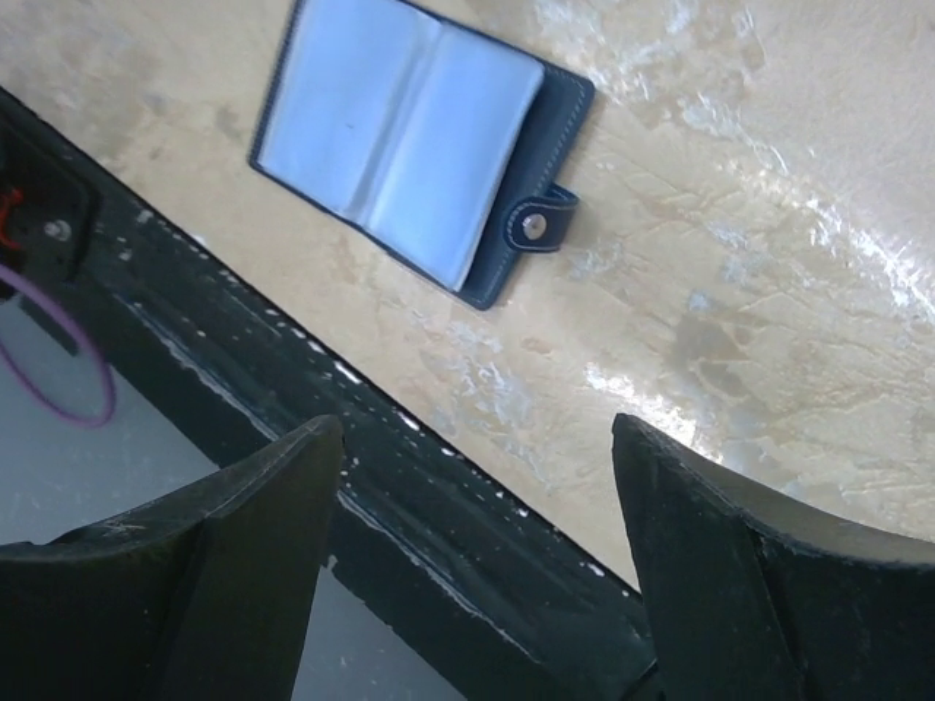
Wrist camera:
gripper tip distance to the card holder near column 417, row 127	6.1in
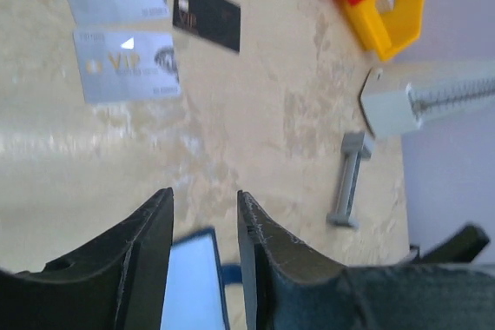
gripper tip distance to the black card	8.8in
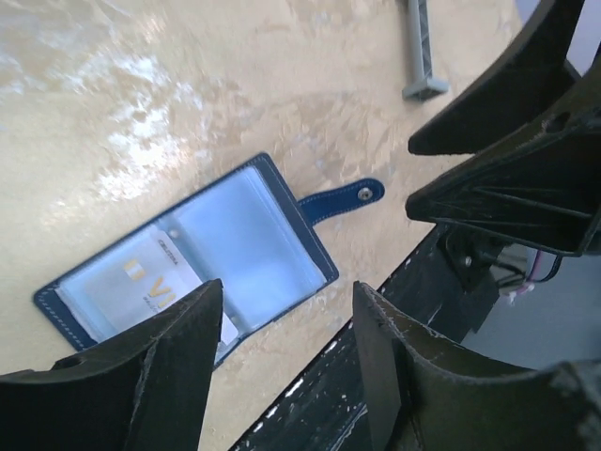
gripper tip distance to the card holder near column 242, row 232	4.1in
